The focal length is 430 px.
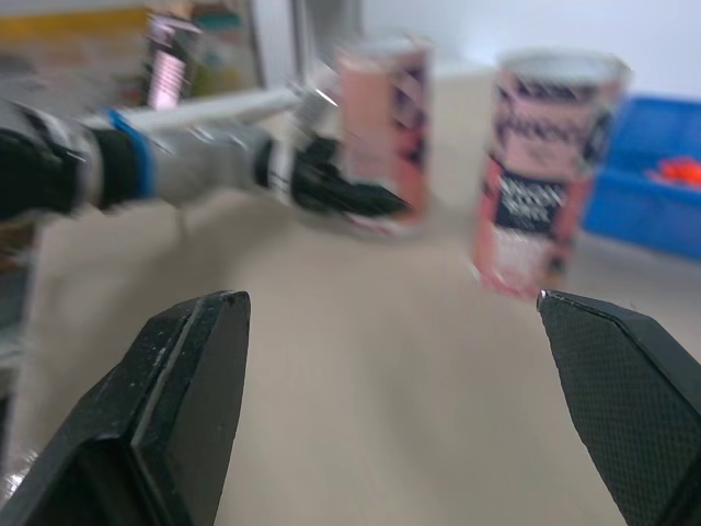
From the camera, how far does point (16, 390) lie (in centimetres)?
24.2

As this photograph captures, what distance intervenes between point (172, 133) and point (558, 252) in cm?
31.1

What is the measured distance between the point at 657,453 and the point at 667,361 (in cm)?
1.4

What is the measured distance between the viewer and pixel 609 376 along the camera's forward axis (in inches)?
2.92

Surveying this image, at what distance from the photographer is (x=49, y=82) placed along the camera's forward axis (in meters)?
1.000

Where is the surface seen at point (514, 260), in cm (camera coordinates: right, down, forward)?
(11.2, -0.4, 29.5)

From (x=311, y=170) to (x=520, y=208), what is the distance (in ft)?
0.575

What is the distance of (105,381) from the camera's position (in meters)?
0.060

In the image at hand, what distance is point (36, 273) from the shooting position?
0.327m

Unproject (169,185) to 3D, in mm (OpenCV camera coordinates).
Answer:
(-147, -64, 340)

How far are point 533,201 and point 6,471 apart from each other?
318 mm

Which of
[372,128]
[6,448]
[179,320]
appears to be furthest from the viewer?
[372,128]

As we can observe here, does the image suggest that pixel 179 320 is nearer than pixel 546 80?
Yes

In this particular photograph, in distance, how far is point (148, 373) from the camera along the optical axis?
0.061 meters

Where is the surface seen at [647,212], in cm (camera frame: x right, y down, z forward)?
(23.1, -4.2, 32.9)

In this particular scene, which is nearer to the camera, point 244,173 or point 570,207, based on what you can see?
point 570,207

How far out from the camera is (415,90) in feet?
1.026

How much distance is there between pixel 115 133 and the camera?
0.312 m

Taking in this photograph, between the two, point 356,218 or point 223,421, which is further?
point 356,218

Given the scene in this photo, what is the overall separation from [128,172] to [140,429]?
30.6 centimetres

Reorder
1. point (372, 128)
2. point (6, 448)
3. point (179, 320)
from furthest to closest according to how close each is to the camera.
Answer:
point (372, 128)
point (6, 448)
point (179, 320)

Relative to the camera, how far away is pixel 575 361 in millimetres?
86

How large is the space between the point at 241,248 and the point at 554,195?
23.7 cm
